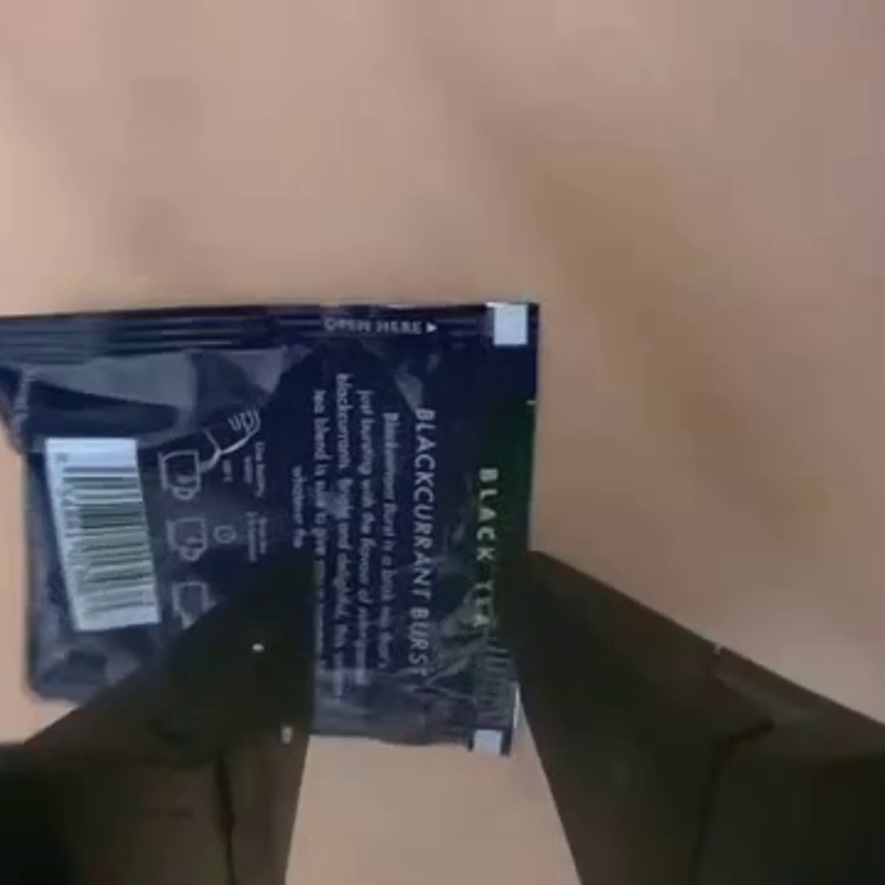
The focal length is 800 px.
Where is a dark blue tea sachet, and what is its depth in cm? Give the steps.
Pixel: (274, 532)
Opposite edges: (28, 527), (527, 527)
Size in pixels = 527 - 28 = 499 px
True size ≈ 6.1 cm
Distance from the camera = focal length × true size / size in pixels = 800 × 6.1 / 499 = 9.8 cm
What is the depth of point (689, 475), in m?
0.08
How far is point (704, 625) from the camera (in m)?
0.09
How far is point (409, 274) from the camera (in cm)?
8.3
